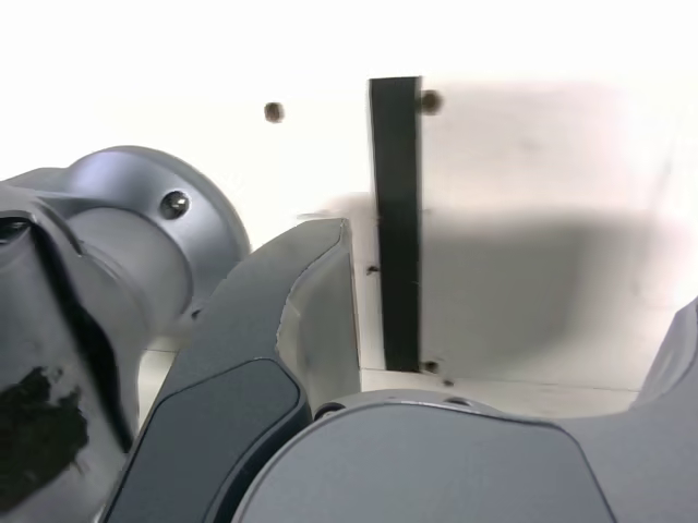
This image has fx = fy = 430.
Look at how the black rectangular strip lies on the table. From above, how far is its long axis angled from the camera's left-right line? 85°
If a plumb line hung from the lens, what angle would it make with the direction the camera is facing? 31°
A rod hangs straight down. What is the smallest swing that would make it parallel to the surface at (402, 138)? 90°
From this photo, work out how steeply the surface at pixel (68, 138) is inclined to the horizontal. 0°
